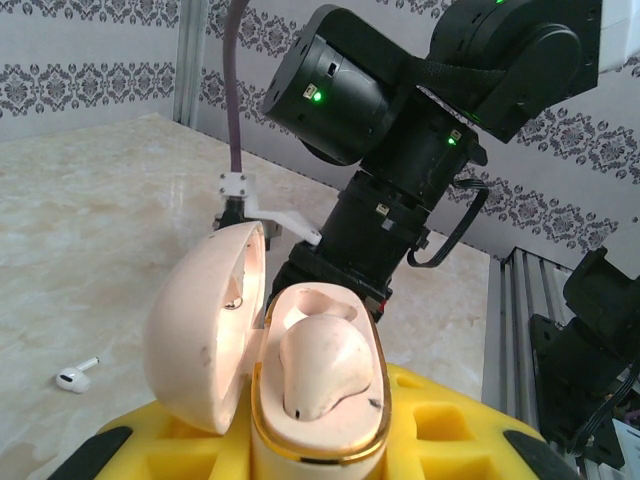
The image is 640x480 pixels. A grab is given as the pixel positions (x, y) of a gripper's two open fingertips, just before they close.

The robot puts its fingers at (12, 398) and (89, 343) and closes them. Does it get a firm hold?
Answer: No

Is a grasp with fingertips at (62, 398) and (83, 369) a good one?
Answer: Yes

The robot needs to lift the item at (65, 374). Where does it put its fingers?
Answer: [[59, 403], [87, 365]]

